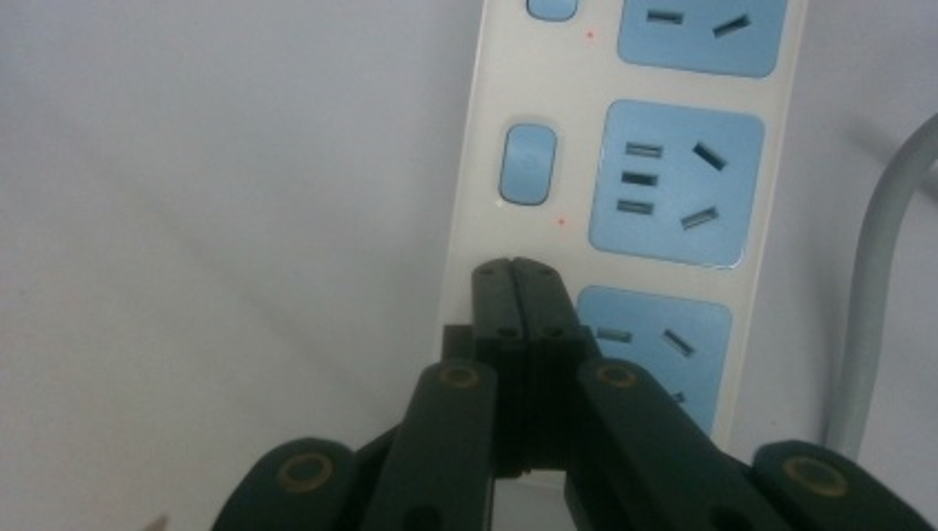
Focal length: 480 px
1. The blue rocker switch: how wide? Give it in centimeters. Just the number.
1.2
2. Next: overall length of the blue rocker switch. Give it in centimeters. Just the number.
1.9
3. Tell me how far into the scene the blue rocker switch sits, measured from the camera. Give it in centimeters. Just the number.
11.1
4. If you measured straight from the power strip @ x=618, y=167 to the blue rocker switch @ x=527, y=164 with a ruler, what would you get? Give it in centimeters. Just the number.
2.0
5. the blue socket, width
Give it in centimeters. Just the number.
3.4
